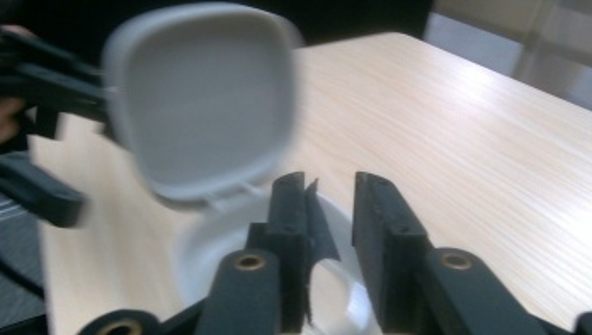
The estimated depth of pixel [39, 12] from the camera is 83 centimetres.
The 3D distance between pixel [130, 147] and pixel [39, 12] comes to 92 centimetres.
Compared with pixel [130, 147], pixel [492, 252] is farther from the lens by 14 centimetres.
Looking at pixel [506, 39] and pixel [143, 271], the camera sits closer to pixel [143, 271].
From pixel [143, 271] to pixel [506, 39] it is 181 centimetres.
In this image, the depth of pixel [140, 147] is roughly 14 centimetres.
